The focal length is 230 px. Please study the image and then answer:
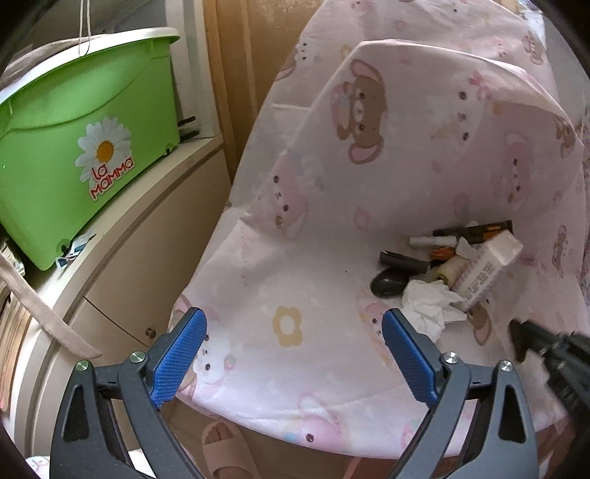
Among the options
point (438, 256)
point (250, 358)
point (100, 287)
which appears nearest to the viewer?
point (250, 358)

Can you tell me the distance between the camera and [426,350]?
71mm

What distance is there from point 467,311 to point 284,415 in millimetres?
184

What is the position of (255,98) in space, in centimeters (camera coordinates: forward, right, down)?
(52.4, -10.4, -40.8)

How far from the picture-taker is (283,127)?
0.25m

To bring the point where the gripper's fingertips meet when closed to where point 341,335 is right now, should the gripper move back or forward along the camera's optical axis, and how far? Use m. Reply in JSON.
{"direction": "forward", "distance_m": 0.033}

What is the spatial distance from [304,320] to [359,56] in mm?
236

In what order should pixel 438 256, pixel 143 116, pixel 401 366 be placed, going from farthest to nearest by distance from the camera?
pixel 143 116, pixel 438 256, pixel 401 366

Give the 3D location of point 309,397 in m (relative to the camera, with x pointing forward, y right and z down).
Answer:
(0.131, 0.012, 0.105)

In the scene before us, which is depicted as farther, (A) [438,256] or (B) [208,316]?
(A) [438,256]

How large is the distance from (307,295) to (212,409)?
0.402ft

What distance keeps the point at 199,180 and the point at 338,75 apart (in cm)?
36.7

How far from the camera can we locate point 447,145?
13.4cm

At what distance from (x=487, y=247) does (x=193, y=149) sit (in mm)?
497

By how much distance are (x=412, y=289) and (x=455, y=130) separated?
13.4 cm

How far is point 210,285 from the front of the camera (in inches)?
6.93

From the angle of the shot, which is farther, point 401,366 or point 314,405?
point 314,405

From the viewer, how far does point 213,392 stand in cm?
13.4

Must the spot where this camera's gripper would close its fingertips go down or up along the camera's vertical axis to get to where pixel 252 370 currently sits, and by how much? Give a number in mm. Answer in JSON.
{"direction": "down", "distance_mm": 57}

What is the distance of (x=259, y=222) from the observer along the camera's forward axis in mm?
219

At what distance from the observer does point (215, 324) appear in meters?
0.17

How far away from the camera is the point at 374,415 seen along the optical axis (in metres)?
0.12

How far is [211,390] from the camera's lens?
0.442ft

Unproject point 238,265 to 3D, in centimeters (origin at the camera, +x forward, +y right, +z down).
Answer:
(19.2, -4.8, 1.7)

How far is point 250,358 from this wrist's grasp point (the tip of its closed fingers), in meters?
0.06

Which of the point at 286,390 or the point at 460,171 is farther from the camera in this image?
the point at 460,171

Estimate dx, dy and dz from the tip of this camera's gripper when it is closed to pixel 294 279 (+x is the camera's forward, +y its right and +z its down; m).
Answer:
(0.070, 0.001, -0.005)
